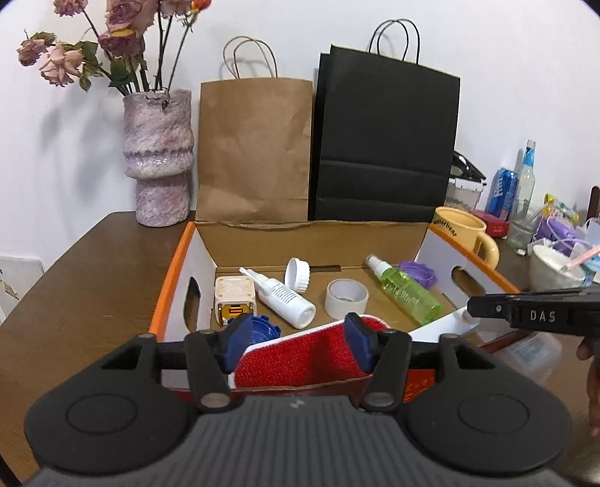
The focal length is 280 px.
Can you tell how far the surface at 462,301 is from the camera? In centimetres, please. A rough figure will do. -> 30
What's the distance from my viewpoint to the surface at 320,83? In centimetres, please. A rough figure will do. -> 41
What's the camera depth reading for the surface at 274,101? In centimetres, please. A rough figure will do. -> 43
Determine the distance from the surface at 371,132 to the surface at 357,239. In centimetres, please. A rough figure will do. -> 19
